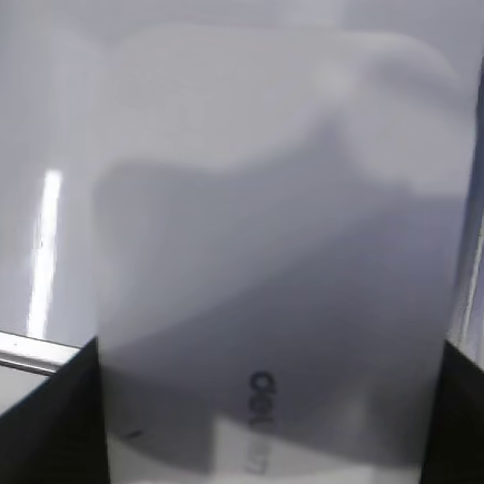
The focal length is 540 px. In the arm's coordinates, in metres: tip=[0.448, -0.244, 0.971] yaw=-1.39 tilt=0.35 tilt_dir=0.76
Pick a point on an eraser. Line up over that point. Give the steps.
Eraser: at (276, 279)
Spot straight below the gripper: (262, 361)
Error right in the picture: about 0.007 m
Error up in the picture: about 0.023 m
Picture right, in the arm's axes = (cos(yaw), sin(yaw)) = (cos(-1.39), sin(-1.39)) = (0.180, -0.984)
Picture up, in the arm's axes = (-sin(yaw), cos(yaw)) = (0.984, 0.180)
Move = error right * picture right + error up * picture up = 0.007 * (0.180, -0.984) + 0.023 * (0.984, 0.180) = (0.024, -0.003) m
New position = tip + move = (0.448, -0.244) + (0.024, -0.003) = (0.472, -0.247) m
Length of the move = sqrt(0.024^2 + (-0.003)^2) = 0.024 m
Lined up to begin with (within 0.02 m)? 0.024 >= 0.02, so no
